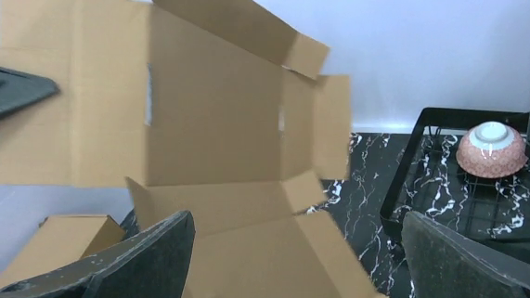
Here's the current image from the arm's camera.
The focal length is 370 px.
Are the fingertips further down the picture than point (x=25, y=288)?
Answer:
no
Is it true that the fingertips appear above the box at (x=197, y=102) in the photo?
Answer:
no
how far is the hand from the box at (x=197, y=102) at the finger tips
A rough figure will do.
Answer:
approx. 28 centimetres
